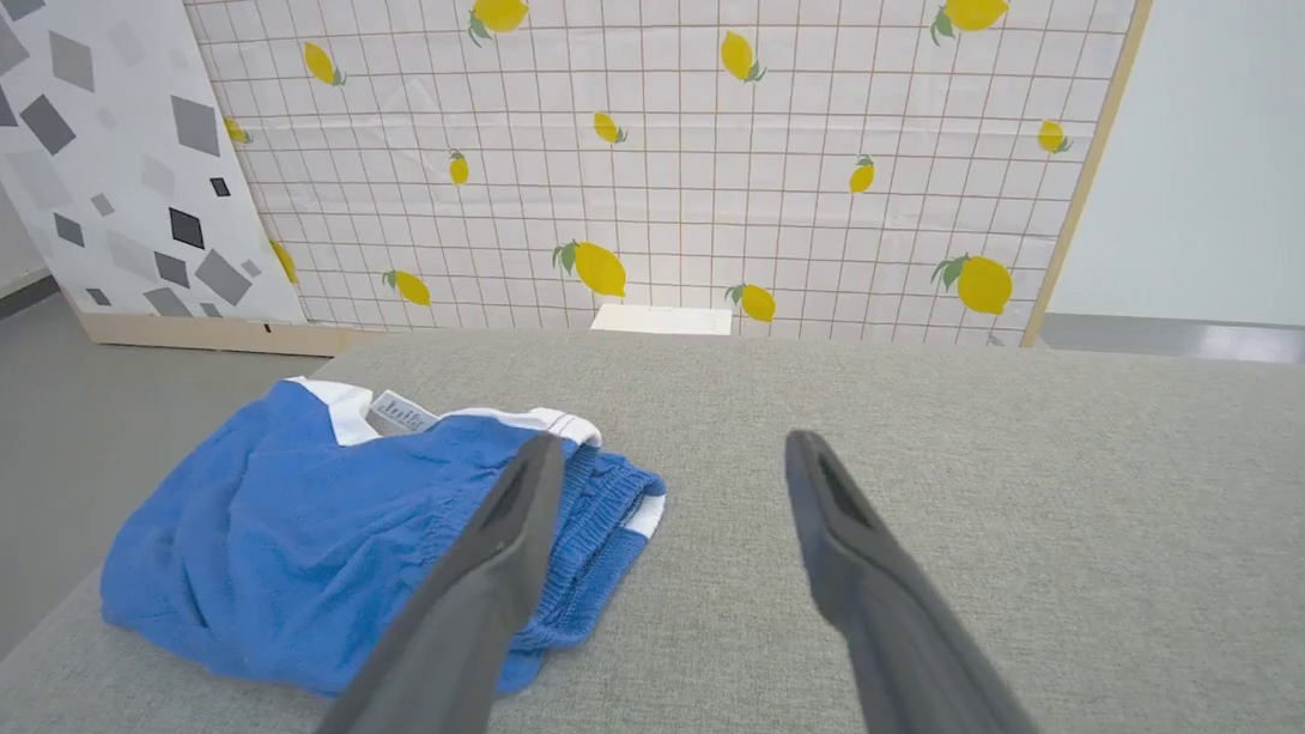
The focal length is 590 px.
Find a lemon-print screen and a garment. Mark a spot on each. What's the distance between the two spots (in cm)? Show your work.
Lemon-print screen: at (666, 155), depth ≈ 84.1 cm
Garment: at (283, 540), depth ≈ 22.5 cm
Difference in the image plane ≈ 44.7 cm
Depth difference = 84.1 − 22.5 = 61.6 cm
Straight-line distance = √(difference in the image plane² + depth difference²) = √(44.7² + 61.6²) = 76.1 cm
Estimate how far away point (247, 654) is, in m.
0.201
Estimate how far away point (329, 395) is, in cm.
35.4
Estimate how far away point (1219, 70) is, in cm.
82.0
